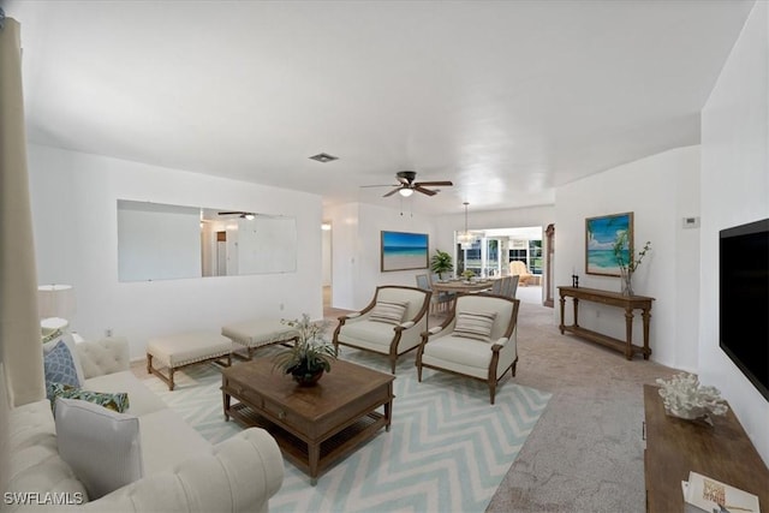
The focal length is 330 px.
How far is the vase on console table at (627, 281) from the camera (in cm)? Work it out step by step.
Edges: (626, 266), (627, 296)
Physical span ≈ 39.3 cm
Span in the image = √((627 - 626)² + (296 - 266)²) = 30 px
Distance from the camera = focal length × physical span / span in the image = 330 × 39.3 / 30 = 432.3 cm
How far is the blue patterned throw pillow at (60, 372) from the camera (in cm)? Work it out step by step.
Edges: (57, 339), (67, 387)
Physical span ≈ 29.5 cm
Span in the image = √((67 - 57)² + (387 - 339)²) = 49 px
Distance from the camera = focal length × physical span / span in the image = 330 × 29.5 / 49 = 198.7 cm
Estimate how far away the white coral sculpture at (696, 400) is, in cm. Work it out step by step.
Edges: (660, 397), (723, 397)
Physical span ≈ 33.4 cm
Span in the image = 723 - 660 = 63 px
Distance from the camera = focal length × physical span / span in the image = 330 × 33.4 / 63 = 175.0 cm
